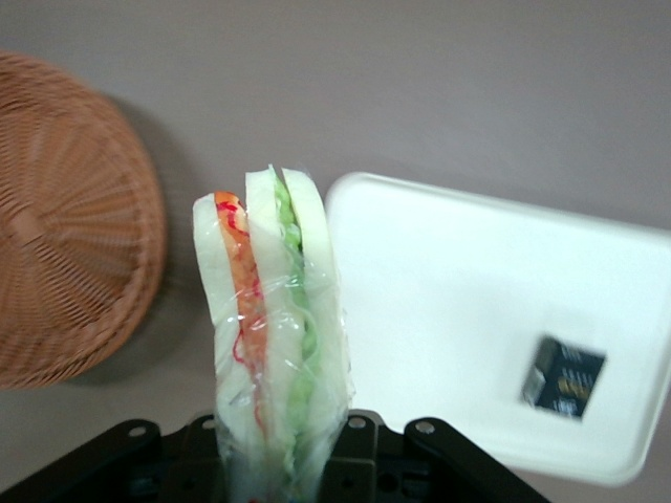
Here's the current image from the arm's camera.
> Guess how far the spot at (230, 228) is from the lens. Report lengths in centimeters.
About 13.7 centimeters.
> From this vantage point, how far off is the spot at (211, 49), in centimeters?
Depth: 38.3 centimeters.
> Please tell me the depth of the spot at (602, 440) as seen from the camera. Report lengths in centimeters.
42.8 centimeters, roughly.
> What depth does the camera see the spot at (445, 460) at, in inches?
Estimated at 3.9 inches.
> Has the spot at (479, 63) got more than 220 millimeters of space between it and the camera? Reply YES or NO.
YES.
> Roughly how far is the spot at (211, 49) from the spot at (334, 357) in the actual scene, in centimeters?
I get 36.8 centimeters.
